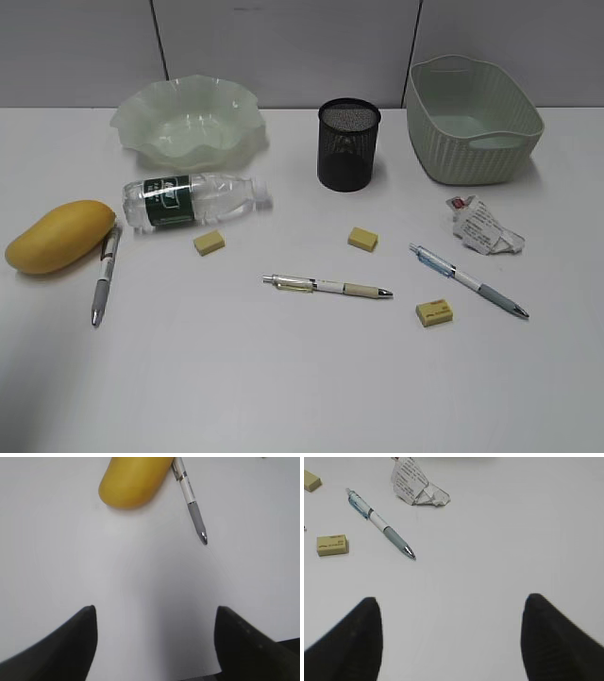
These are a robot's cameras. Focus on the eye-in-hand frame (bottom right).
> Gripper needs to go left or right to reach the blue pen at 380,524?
left
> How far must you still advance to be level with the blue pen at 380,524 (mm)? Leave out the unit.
309
